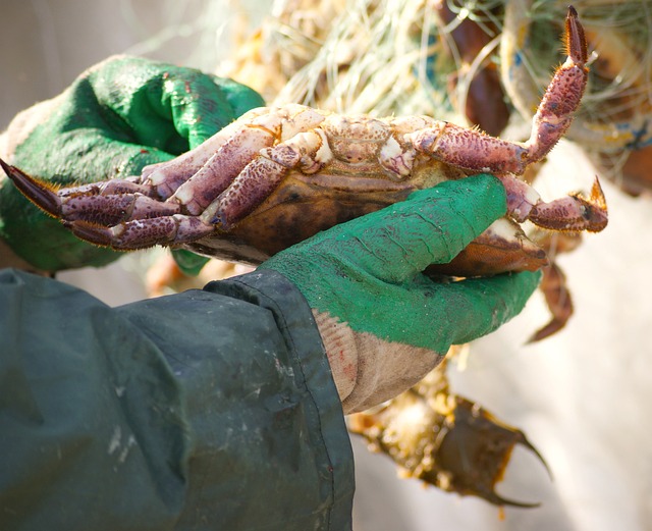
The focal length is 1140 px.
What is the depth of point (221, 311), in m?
0.52
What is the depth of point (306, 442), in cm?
51.0
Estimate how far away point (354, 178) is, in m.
0.62
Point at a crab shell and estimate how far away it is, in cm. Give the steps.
Pixel: (352, 202)
Edges: (184, 245), (545, 254)
Size in the image = √((545 - 184)² + (254 - 245)²) = 361 px
Physical size ≈ 19.9 cm
Distance = focal length · physical size / size in the image = 1140 · 19.9 / 361 = 62.8 cm
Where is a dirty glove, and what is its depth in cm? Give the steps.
Pixel: (395, 289)
Edges: (326, 349), (505, 200)
Size in the image = √((505 - 326)² + (349 - 200)²) = 233 px
Physical size ≈ 11.9 cm
Distance = focal length · physical size / size in the image = 1140 · 11.9 / 233 = 58.2 cm
